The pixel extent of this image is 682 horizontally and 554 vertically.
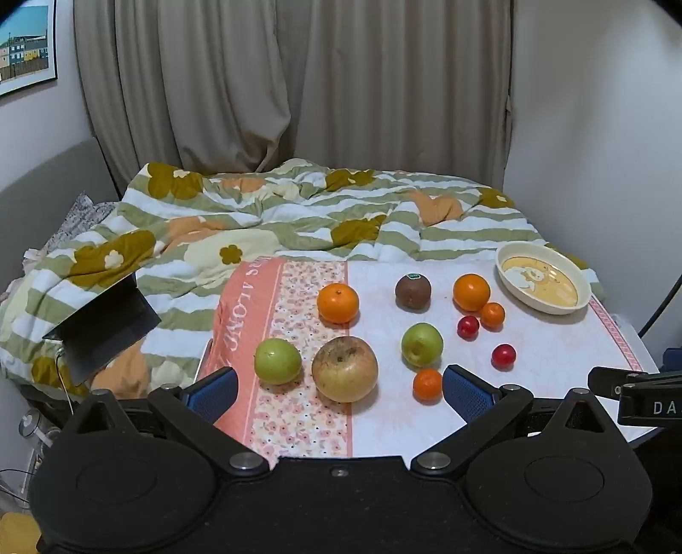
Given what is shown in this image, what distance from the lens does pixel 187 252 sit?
0.853 m

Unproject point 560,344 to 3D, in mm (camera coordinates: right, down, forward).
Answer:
(335, 73, 398)

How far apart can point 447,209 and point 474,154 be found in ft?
2.253

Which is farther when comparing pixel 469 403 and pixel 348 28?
pixel 348 28

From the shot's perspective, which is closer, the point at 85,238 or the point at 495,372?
the point at 495,372

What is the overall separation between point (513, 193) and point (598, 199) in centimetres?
59.3

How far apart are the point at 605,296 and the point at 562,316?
415 millimetres

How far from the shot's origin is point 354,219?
3.495 feet

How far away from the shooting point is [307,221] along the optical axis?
1.011 meters

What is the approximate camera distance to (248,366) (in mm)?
386

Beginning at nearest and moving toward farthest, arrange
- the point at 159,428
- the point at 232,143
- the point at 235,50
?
the point at 159,428 < the point at 235,50 < the point at 232,143

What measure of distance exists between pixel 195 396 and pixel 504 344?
15.17 inches

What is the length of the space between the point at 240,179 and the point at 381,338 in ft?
3.316

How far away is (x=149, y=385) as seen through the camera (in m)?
0.621

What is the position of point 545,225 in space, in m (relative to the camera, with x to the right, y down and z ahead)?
(0.890, -0.310, 1.151)

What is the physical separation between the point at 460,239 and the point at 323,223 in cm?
45.3

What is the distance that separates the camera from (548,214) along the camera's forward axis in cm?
111.9

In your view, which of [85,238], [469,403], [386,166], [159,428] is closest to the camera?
[159,428]

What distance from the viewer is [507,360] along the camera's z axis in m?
0.365

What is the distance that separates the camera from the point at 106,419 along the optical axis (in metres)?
0.075

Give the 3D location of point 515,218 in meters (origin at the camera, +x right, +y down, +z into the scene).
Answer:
(0.668, -0.300, 1.064)

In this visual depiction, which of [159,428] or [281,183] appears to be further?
[281,183]

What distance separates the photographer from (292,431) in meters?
0.321
